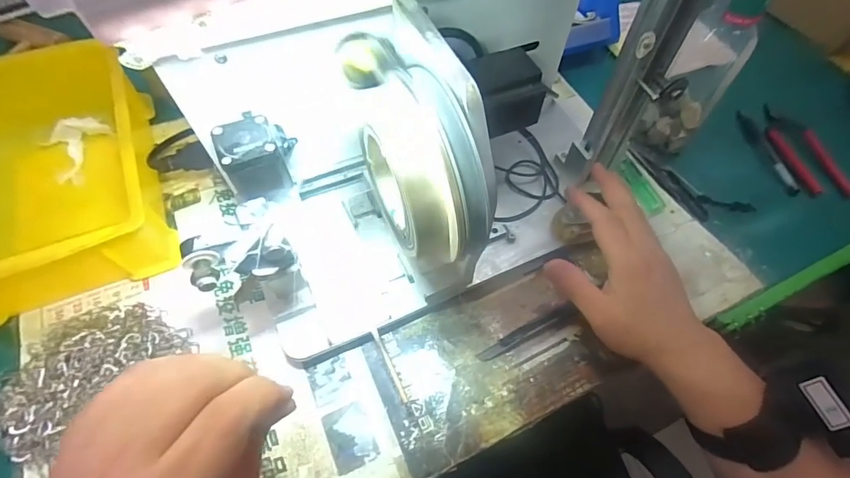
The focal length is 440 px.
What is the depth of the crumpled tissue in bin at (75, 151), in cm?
42.9
